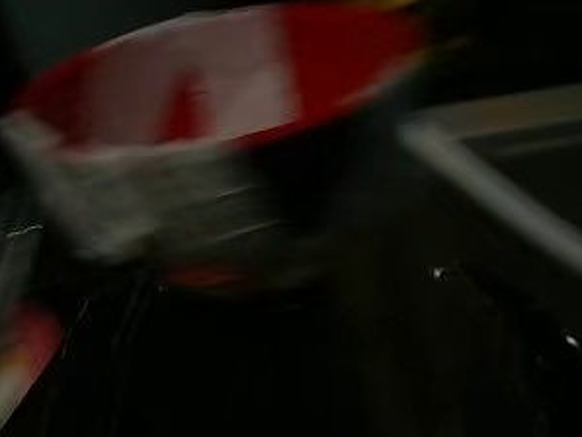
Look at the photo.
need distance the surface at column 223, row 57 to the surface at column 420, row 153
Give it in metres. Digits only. 0.126
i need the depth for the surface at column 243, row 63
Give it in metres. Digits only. 0.313
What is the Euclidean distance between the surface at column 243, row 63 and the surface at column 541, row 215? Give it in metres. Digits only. 0.177
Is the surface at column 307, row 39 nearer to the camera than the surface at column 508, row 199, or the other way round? surface at column 307, row 39
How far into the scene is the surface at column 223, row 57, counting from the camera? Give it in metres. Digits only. 0.313
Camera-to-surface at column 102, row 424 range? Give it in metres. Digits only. 0.074
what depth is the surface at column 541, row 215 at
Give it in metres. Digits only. 0.401
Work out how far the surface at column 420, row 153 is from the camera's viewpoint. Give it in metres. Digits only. 0.396
